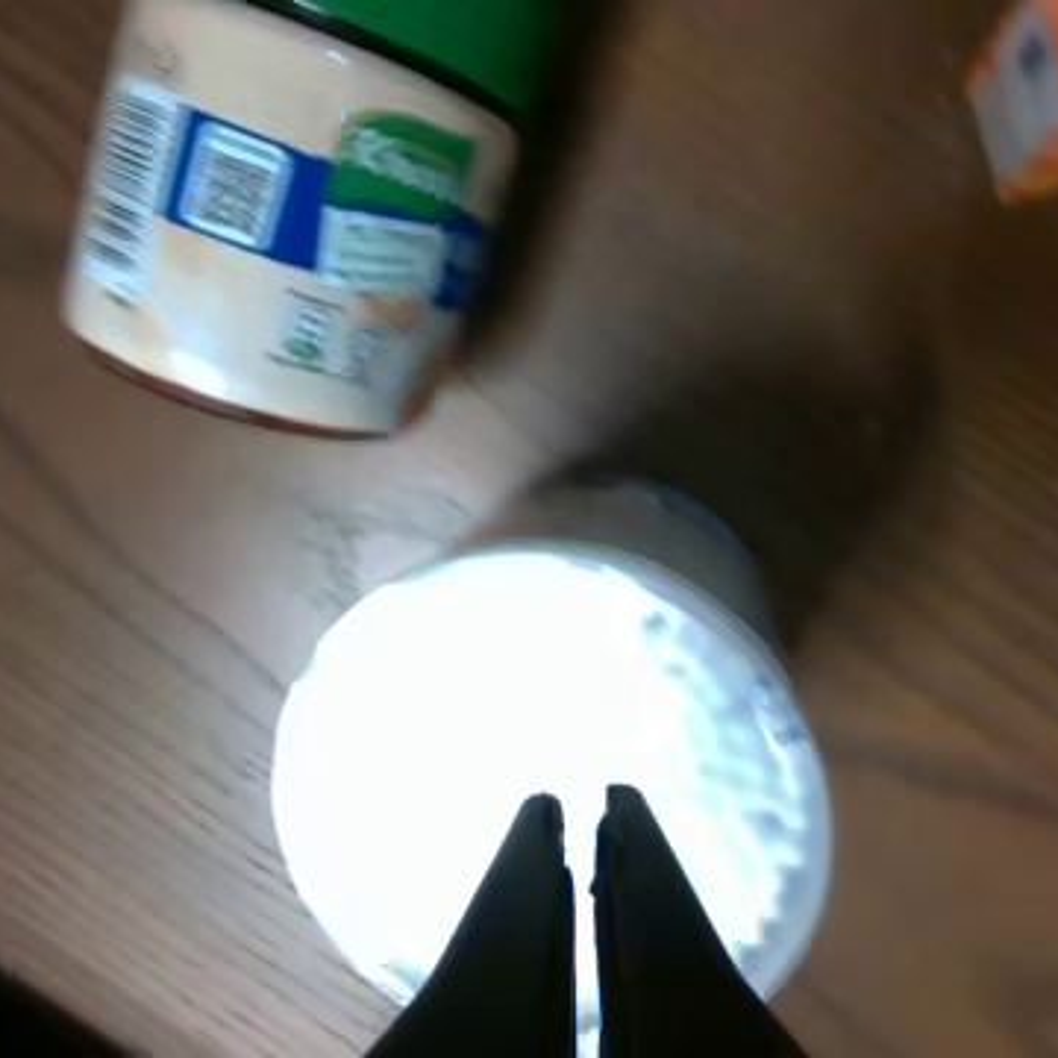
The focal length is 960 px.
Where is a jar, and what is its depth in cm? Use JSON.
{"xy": [304, 145], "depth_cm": 13.9}
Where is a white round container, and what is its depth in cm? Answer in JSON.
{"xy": [559, 665], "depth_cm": 11.8}
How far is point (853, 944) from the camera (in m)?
0.220
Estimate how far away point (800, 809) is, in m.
0.119
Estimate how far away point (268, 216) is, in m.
0.141
